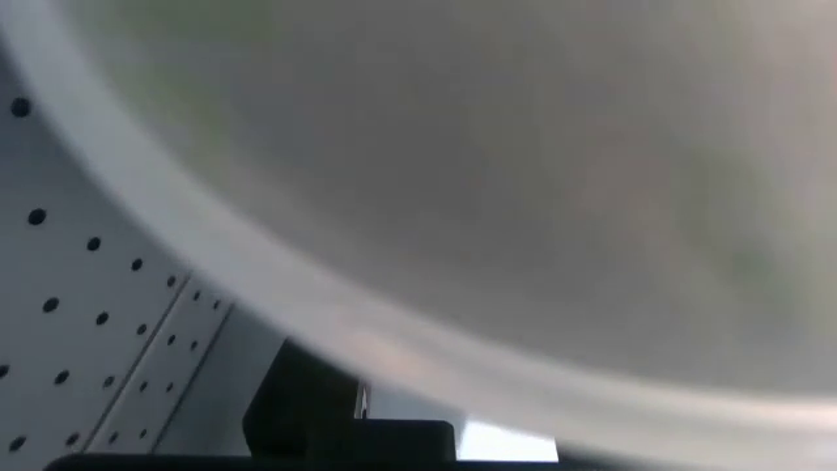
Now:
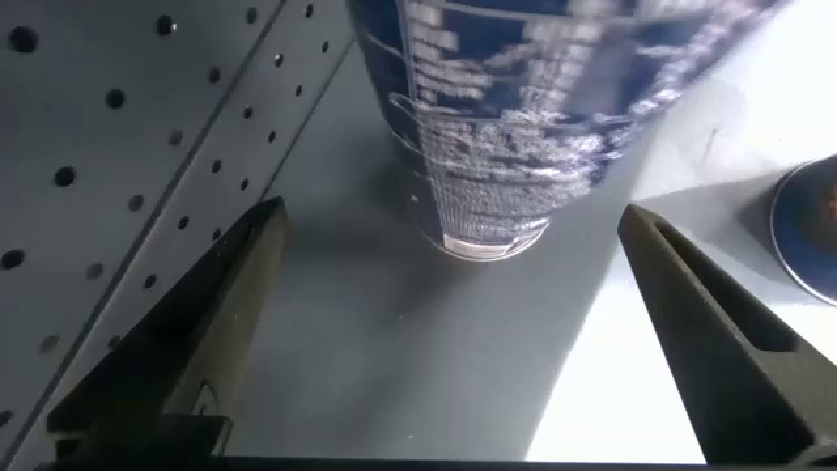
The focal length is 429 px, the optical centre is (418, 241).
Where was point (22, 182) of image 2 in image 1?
[117, 269]
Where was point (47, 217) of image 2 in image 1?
[124, 291]
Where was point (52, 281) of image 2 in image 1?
[119, 335]
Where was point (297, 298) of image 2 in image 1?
[277, 350]
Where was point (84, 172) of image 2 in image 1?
[147, 261]
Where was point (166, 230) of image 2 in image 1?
[186, 301]
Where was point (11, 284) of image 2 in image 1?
[99, 335]
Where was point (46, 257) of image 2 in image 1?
[119, 317]
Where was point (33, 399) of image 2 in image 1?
[92, 425]
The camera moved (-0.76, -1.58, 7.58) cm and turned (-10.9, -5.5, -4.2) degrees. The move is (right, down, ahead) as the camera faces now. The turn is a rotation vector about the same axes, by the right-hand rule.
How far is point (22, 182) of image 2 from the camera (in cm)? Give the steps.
Same point in image 1: (117, 269)
Lens distortion: small
Without the rotation = (117, 269) rotated by (10.9, 5.5, 4.2) degrees = (174, 168)
Shift in x = 174 - 22 = 152 px
Pixels from centre = 174 - 418 = -244 px
Depth = (focal length * move right - pixels from centre * move ahead) / shift = (429 * (-0.76) - (-244) * 7.58) / 152 = (-326.04 - (-1849.52)) / 152 = 1523.48 / 152 = 10.0 cm
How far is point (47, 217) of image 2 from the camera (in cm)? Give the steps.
Same point in image 1: (124, 291)
Lens distortion: small
Without the rotation = (124, 291) rotated by (10.9, 5.5, 4.2) degrees = (181, 190)
Shift in x = 181 - 47 = 134 px
Pixels from centre = 181 - 418 = -237 px
Depth = (focal length * move right - pixels from centre * move ahead) / shift = (429 * (-0.76) - (-237) * 7.58) / 134 = (-326.04 - (-1796.46)) / 134 = 1470.42 / 134 = 11.0 cm
